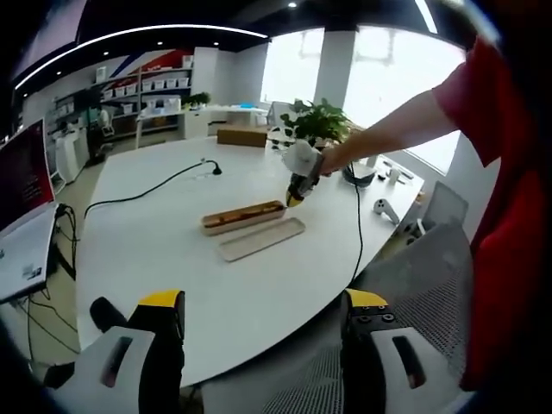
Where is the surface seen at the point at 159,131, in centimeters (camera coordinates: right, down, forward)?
(-309.7, -218.4, 412.6)

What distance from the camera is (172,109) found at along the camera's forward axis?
8.628 feet

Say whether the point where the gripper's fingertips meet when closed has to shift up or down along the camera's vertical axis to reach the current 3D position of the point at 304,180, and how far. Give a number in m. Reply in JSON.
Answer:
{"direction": "up", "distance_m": 0.120}

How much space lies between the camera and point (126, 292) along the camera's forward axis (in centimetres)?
24.8

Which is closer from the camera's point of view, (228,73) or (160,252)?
(160,252)

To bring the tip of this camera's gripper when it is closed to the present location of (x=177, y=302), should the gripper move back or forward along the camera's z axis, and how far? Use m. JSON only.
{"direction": "back", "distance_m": 0.040}

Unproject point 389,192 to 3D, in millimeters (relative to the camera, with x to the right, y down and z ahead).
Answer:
(641, -89, 833)

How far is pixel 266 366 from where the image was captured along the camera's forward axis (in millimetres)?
212

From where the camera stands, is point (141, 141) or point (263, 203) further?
point (141, 141)

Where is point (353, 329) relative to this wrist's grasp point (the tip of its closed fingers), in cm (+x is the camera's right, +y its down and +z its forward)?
(4.2, 0.7, -5.7)

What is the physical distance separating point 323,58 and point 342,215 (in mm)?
3243

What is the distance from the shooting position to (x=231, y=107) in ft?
11.344

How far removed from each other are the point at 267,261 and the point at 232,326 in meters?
0.163

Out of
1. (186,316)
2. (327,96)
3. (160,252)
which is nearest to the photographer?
(186,316)

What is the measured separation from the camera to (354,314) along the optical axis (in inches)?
3.06

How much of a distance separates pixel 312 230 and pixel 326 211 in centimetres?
12.3

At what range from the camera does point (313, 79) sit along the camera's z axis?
283.2 cm

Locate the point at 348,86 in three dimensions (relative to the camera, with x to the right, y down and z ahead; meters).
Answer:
(1.226, -1.912, 2.189)

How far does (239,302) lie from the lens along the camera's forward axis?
0.297 m

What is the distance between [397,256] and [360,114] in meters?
2.706

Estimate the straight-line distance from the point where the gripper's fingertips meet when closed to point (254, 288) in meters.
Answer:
0.228

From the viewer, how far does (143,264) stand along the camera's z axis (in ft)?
1.025

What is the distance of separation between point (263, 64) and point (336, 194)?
4783 mm

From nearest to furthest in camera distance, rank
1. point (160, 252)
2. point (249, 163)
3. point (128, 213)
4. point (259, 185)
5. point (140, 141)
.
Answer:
1. point (160, 252)
2. point (128, 213)
3. point (259, 185)
4. point (249, 163)
5. point (140, 141)

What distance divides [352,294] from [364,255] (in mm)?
397

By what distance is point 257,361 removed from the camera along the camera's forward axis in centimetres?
21.7

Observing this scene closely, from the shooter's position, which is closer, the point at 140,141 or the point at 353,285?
the point at 353,285
